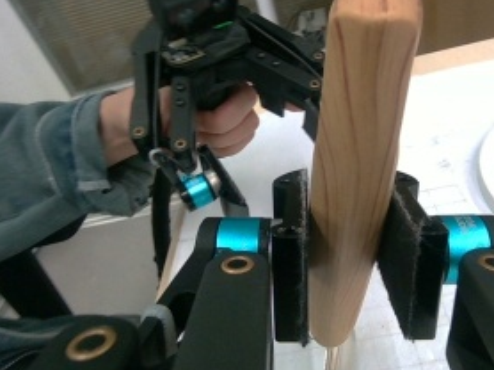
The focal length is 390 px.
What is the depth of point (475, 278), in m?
0.066
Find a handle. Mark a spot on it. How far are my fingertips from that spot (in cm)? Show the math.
Where the fingertips would meet: pixel (332, 209), depth ≈ 11.2 cm
Handle: pixel (375, 9), depth ≈ 6.6 cm
Ahead = object depth - fingertip depth = 6.6 - 11.2 = -4.6 cm
Right of the fingertips ≈ 0.4 cm
Down from the fingertips ≈ -3.7 cm
Straight-line distance = sqrt(ahead^2 + right^2 + down^2) = sqrt((-4.6)^2 + 0.4^2 + (-3.7)^2) = 5.9 cm
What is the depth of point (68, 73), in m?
2.540
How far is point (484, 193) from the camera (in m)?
0.296
